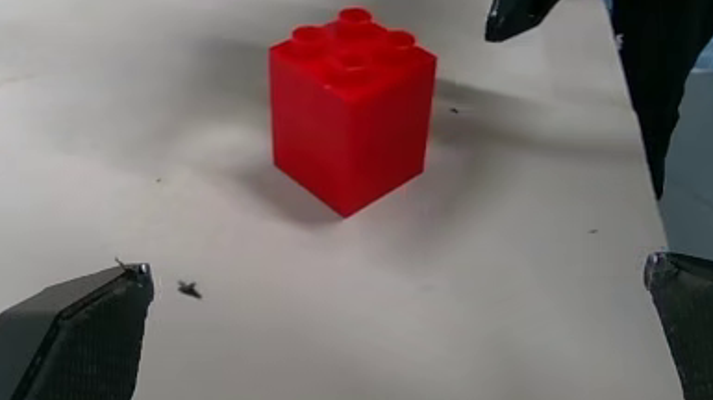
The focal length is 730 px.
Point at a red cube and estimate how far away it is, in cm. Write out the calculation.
Pixel: (350, 80)
Opposite edges: (353, 10), (353, 212)
Size in the image = 212 − 10 = 202 px
Physical size ≈ 5.2 cm
Distance from the camera = focal length × physical size / size in the image = 730 × 5.2 / 202 = 18.8 cm
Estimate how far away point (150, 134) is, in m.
0.223
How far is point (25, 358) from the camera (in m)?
0.069
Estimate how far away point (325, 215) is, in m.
0.200
